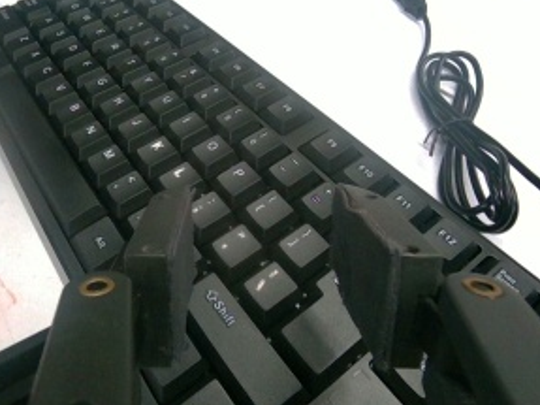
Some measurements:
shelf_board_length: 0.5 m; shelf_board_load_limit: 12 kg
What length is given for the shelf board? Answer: The shelf board's length is given as 0.5 m.
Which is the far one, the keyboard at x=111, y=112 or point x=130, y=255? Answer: the keyboard at x=111, y=112
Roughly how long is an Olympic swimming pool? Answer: About 50 metres
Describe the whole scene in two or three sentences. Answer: A black keyboard lies diagonally across a white surface, with a bundled black cable beside it at the upper right. Two dark gripper fingers reach in from the bottom of the view, over the keys.
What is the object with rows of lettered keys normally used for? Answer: It is used for typing text and commands into a computer.
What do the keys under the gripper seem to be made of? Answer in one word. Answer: Plastic
